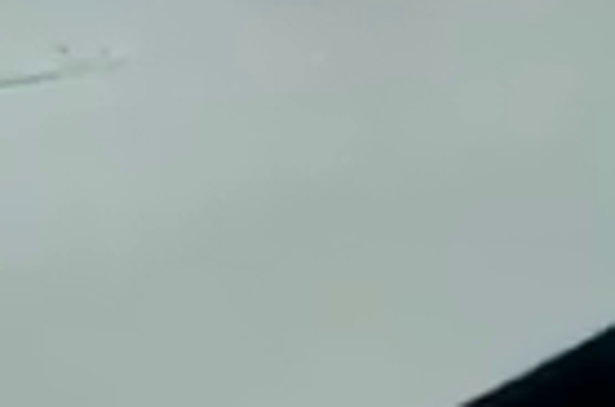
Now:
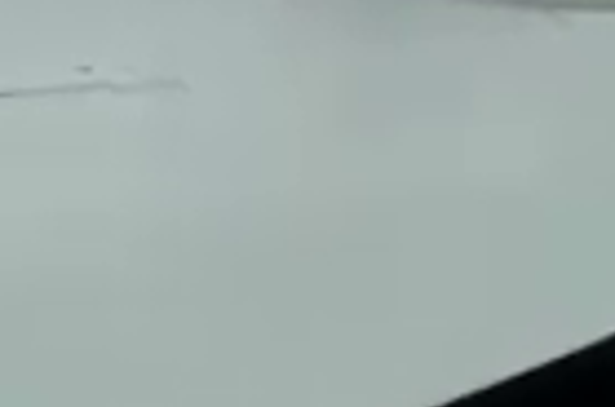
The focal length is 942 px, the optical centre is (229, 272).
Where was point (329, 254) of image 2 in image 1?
[322, 244]
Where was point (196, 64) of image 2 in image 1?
[174, 42]
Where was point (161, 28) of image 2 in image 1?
[136, 5]
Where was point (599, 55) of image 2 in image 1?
[579, 15]
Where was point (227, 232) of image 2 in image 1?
[217, 225]
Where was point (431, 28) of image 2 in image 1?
out of view
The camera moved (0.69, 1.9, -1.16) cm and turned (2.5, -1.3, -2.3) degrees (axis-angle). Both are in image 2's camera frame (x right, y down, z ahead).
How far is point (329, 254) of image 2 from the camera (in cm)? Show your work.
Match in image 1: (322, 244)
Lens distortion: small
Corrected for the turn = (322, 244) rotated by (-2.5, 1.3, 2.3) degrees = (344, 289)
Shift in y = 289 - 254 = 35 px
Pixels from centre = 289 - 272 = 17 px
Depth = (focal length × move down - pixels from centre × move ahead) / shift = (942 × 1.9 - 17 × (-1.16)) / 35 = (1789.8 - (-19.72)) / 35 = 1809.52 / 35 = 51.7 cm
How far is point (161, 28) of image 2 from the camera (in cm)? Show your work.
Match in image 1: (136, 5)
Lens distortion: too large to triangulate
Depth ≈ 96.2 cm
